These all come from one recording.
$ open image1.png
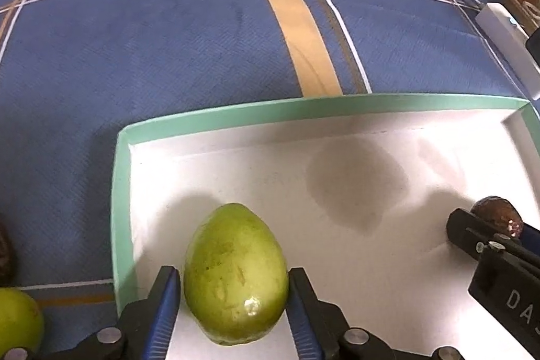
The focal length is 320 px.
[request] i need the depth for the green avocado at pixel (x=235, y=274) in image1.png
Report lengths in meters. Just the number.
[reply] 0.100
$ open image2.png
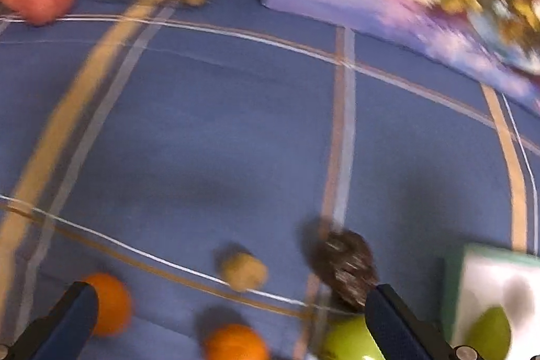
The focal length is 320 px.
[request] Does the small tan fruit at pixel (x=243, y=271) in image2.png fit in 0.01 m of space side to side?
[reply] No.
